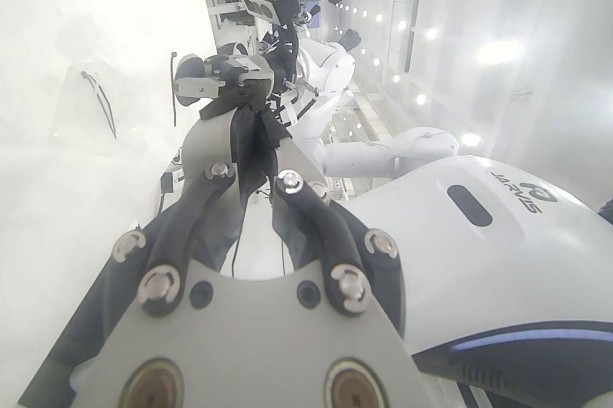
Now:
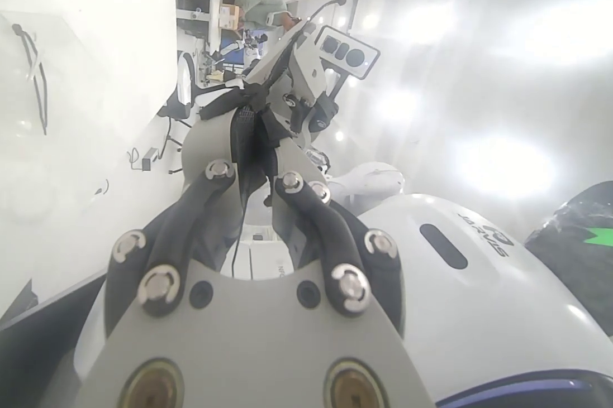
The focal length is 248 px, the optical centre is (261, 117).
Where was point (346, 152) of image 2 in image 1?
[432, 116]
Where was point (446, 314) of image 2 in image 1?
[460, 267]
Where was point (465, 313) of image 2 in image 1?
[480, 267]
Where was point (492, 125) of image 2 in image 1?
out of view
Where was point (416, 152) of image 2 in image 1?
[529, 104]
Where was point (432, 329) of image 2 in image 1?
[444, 280]
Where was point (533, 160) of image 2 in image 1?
out of view
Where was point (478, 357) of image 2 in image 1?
[490, 306]
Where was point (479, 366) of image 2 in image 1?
[491, 313]
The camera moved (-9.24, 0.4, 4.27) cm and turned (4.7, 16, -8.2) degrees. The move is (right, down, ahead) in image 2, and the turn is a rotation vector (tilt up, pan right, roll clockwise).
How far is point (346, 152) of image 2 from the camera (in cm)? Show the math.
In image 1: (432, 116)
Lens distortion: small
Without the rotation = (432, 116) rotated by (-4.7, -16, 8.2) degrees = (343, 152)
Shift in x = 343 − 346 = -3 px, too small to triangulate
Estimated depth ≈ 588.8 cm
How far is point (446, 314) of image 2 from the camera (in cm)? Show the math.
In image 1: (460, 267)
Lens distortion: small
Without the rotation = (460, 267) rotated by (-4.7, -16, 8.2) degrees = (351, 291)
Shift in x = 351 − 446 = -95 px
Pixels from centre = 351 − 261 = 90 px
Depth = (focal length × move right − pixels from centre × move ahead) / shift = (248 × (-9.24) − 90 × 4.27) / (-95) = (-2291.52 − 384.3) / (-95) = -2675.82 / (-95) = 28.2 cm
